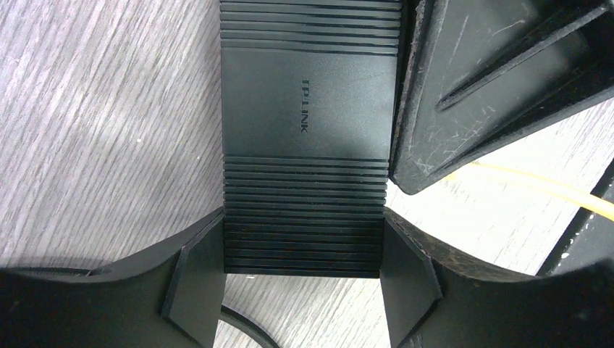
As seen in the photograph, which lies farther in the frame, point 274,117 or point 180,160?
point 180,160

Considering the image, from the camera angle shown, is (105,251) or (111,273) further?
(105,251)

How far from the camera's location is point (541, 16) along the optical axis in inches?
3.80

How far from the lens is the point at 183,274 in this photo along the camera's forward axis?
3.41 inches

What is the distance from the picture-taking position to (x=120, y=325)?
59 millimetres

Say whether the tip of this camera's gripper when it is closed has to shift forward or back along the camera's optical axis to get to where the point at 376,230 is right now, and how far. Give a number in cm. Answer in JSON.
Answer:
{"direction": "back", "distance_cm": 2.4}

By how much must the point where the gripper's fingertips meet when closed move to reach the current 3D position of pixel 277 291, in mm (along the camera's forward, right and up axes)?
(18, -12, -44)

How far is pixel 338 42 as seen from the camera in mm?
110

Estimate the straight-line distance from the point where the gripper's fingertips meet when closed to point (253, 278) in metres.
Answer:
0.05

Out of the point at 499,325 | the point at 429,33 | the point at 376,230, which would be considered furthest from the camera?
the point at 376,230

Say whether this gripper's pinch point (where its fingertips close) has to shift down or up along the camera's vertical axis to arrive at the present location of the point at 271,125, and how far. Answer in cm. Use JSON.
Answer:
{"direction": "up", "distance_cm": 3.6}

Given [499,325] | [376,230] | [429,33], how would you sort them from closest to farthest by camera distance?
[499,325] < [429,33] < [376,230]

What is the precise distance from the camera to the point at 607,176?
205 millimetres

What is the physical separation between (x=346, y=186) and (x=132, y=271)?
0.08 m

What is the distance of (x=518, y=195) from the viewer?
7.55 inches

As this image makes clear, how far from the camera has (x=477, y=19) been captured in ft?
0.32

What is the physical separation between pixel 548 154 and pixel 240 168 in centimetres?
18.8

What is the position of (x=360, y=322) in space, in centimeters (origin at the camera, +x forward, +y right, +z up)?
(18.5, 3.2, -8.8)

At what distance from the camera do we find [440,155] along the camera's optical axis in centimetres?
11.8

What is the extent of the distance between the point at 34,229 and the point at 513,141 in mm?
196

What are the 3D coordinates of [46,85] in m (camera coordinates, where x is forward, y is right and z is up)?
(0.124, -0.104, 0.035)

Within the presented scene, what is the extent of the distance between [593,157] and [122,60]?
27.3cm

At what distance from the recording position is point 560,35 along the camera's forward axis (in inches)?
3.52

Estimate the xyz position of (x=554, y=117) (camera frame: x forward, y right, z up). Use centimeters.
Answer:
(10.1, 8.1, 1.8)

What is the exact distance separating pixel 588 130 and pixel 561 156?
0.02 metres

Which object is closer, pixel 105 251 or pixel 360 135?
pixel 360 135

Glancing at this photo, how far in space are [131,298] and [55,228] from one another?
0.11 meters
